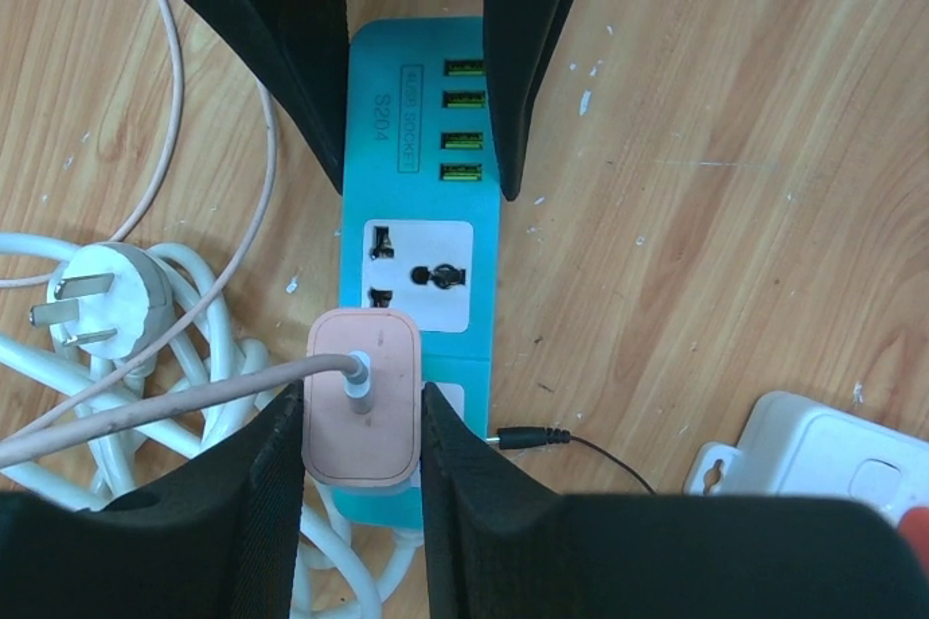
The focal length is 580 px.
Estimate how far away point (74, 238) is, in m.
0.216
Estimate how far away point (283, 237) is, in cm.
21.5
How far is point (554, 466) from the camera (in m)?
0.224
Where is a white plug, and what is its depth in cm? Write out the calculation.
Location: (109, 289)
Opposite edges: (58, 268), (158, 335)
Apparent size = sqrt((158 - 58)**2 + (335 - 268)**2) = 120 px
True size ~ 3.6 cm
Depth = focal length * true size / apparent size = 580 * 3.6 / 120 = 17.4 cm
